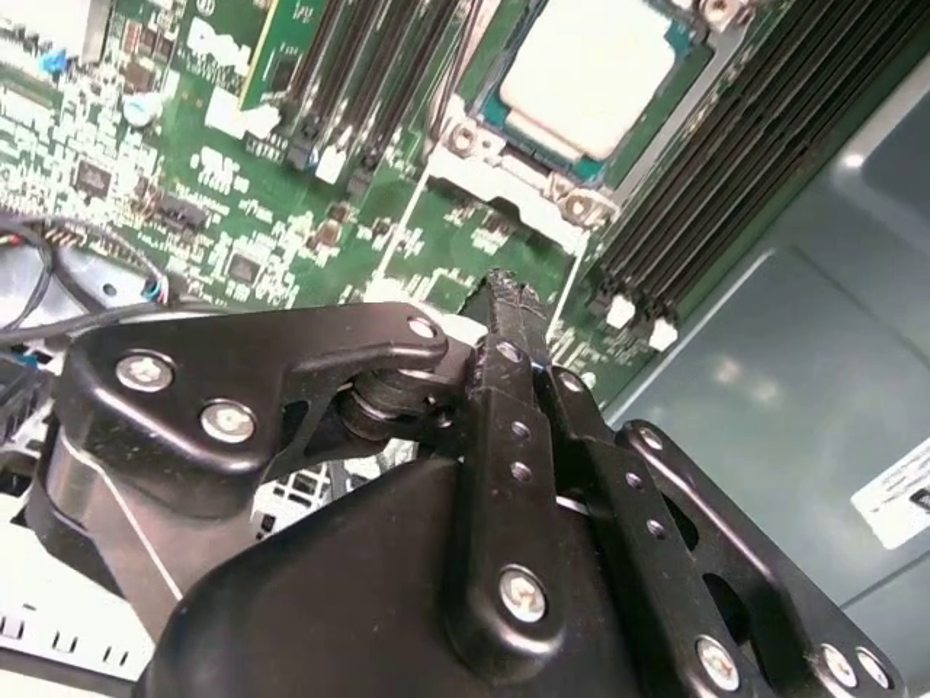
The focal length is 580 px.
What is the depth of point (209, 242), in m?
0.22
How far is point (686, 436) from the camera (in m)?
0.21
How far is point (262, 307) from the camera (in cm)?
23.2
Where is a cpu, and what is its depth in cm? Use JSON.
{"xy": [596, 74], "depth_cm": 17.7}
